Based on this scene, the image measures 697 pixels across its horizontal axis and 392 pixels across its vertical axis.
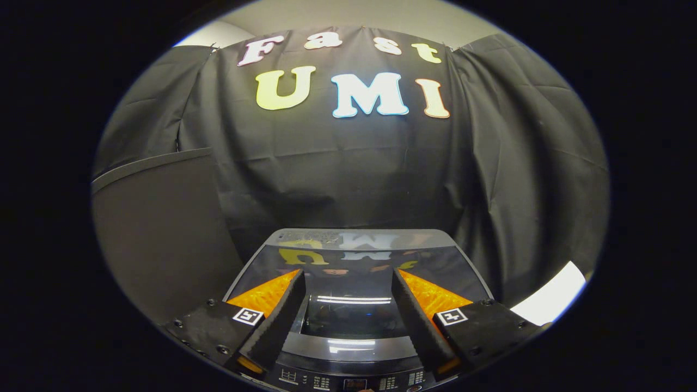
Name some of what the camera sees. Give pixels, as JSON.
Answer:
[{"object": "dark flat panel", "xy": [158, 239]}, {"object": "control panel", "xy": [354, 381]}, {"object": "washing machine", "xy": [354, 239]}]

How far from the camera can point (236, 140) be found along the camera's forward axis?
0.67 m

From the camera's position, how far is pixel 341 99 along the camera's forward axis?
2.230 ft

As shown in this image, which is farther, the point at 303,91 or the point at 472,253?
the point at 472,253

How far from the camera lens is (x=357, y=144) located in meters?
0.74

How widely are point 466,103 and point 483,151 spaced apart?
0.36 m

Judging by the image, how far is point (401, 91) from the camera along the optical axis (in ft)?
2.24

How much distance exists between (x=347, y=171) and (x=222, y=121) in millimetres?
717

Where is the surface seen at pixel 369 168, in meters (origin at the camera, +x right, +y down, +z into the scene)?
(0.075, -0.176, 0.765)

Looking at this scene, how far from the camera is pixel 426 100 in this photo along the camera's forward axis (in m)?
0.70

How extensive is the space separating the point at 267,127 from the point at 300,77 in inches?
13.56

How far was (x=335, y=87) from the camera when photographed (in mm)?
665

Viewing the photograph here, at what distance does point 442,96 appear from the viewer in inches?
27.94

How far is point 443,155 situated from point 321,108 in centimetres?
64.8

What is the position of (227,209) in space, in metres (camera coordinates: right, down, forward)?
(-0.632, 0.037, 0.745)

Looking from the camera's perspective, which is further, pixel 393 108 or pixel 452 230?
pixel 452 230

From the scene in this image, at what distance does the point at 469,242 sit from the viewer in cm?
78.0
